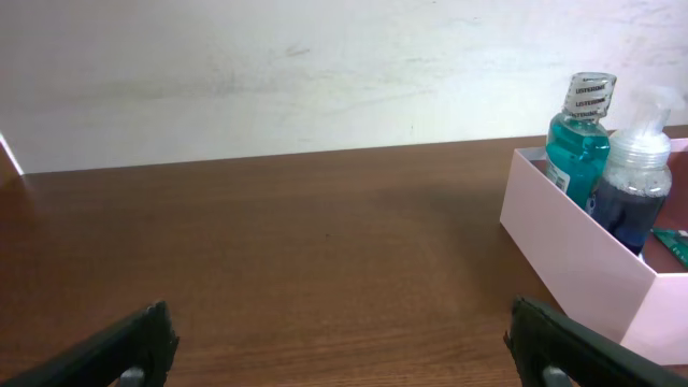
Prompt: How far ahead, along the approach direction, is the blue mouthwash bottle near (576, 146) from the gripper fingers?
Response: ~213 mm

Prompt: Sideways distance, fingertips to the blue mouthwash bottle near (576, 146)?
Response: right by 197 mm

